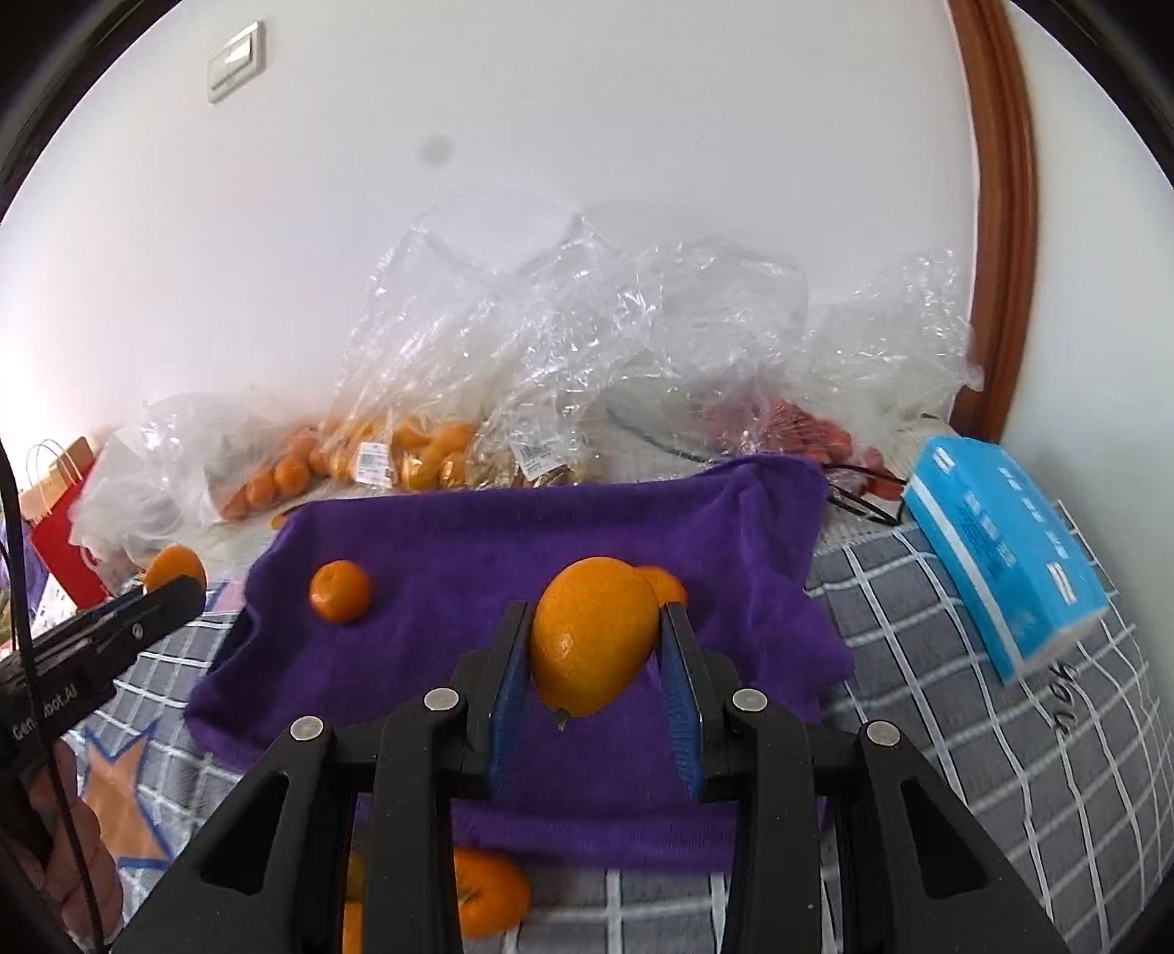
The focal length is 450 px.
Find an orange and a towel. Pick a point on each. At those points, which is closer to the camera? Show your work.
Orange: pixel (596, 617), depth ≈ 10.2 cm
Towel: pixel (593, 793), depth ≈ 16.5 cm
Compare the depths: 10.2 < 16.5
Answer: orange
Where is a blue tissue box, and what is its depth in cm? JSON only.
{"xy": [968, 488], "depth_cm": 19.7}
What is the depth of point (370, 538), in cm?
29.8
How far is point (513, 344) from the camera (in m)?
0.34
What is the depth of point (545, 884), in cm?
13.5
